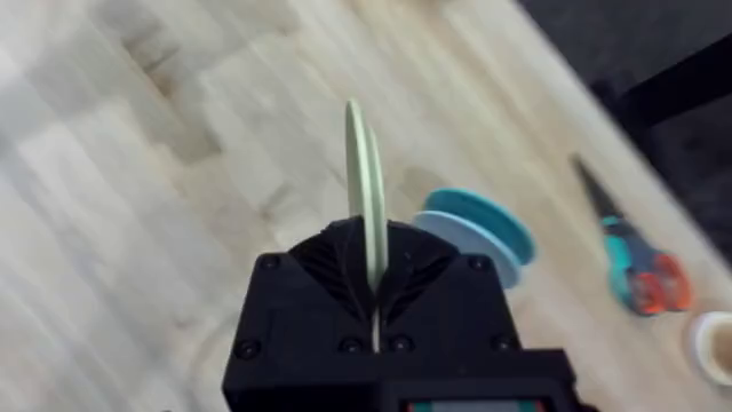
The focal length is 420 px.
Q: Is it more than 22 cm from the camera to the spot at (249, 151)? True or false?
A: True.
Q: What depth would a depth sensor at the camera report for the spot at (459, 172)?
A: ~48.0 cm.
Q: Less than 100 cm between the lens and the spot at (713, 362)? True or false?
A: True.
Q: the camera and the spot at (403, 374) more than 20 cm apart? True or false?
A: False.
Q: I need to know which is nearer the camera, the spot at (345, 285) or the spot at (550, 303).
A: The spot at (345, 285).
